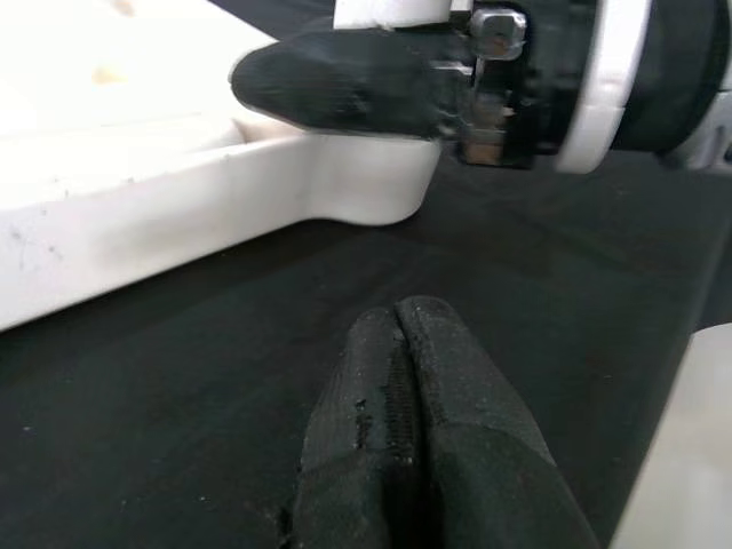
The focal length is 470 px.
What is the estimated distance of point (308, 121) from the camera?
5.16 inches

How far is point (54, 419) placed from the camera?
12.5 centimetres

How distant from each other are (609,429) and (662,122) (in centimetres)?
9.6

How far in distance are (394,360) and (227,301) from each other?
0.11 m

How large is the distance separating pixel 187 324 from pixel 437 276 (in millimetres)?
99

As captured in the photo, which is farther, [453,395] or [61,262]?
[61,262]

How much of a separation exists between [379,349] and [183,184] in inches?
3.65

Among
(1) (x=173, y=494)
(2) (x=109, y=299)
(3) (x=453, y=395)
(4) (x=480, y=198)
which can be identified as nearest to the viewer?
(3) (x=453, y=395)

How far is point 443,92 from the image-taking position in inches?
4.87

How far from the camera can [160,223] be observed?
14.2 cm

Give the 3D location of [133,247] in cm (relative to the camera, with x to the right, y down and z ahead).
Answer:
(-7.4, -0.9, 14.2)

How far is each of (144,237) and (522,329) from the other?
0.448ft

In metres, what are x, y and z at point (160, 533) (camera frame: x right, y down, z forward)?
(-0.050, 0.062, 0.109)

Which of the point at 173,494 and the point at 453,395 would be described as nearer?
the point at 453,395

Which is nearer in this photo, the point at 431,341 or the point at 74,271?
the point at 431,341

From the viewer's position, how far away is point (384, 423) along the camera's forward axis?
2.39 inches

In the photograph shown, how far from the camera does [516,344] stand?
6.72 inches

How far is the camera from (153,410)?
5.17 inches

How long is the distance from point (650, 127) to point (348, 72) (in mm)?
83

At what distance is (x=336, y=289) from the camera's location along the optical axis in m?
0.18

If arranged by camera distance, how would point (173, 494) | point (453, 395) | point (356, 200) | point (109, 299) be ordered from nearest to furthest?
1. point (453, 395)
2. point (173, 494)
3. point (109, 299)
4. point (356, 200)

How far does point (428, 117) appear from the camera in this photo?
0.13 metres

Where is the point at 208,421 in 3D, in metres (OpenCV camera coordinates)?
(-0.046, 0.042, 0.131)
